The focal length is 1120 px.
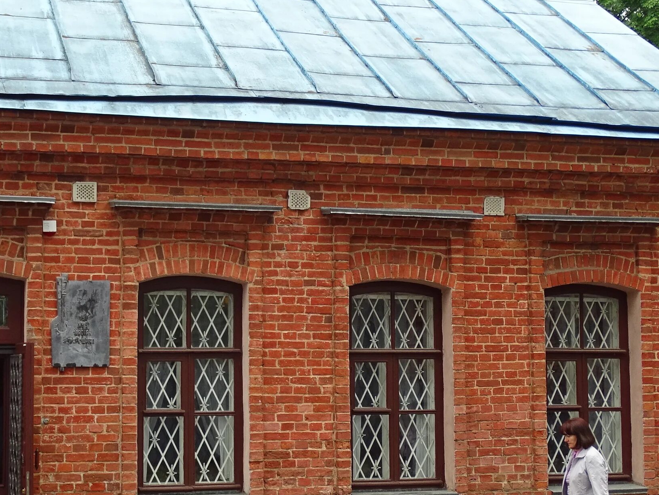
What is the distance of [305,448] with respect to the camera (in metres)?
9.59

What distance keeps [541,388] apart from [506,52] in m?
3.60

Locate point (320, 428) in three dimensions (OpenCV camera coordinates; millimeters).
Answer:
(-83, 1554, 9663)

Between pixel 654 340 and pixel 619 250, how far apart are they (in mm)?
902

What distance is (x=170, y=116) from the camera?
9.23 metres

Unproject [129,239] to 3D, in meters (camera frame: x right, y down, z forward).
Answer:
(-1.67, -0.07, 9.26)

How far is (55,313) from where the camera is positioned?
29.4 feet

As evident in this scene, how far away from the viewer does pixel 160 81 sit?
379 inches

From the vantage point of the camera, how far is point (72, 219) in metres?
9.11

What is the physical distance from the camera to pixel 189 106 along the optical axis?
9452 millimetres

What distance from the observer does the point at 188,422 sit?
950 cm

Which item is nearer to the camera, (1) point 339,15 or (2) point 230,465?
(2) point 230,465

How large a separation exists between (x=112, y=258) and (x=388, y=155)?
2596 mm

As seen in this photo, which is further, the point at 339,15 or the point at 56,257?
the point at 339,15

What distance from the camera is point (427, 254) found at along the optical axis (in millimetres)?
10145

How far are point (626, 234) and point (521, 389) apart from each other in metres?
1.80

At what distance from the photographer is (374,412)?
396 inches

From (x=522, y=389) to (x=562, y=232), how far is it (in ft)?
4.91

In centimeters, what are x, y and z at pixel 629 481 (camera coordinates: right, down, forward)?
(279, 218, 1072)

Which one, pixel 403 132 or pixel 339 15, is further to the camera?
pixel 339 15

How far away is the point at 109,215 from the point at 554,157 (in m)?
4.12
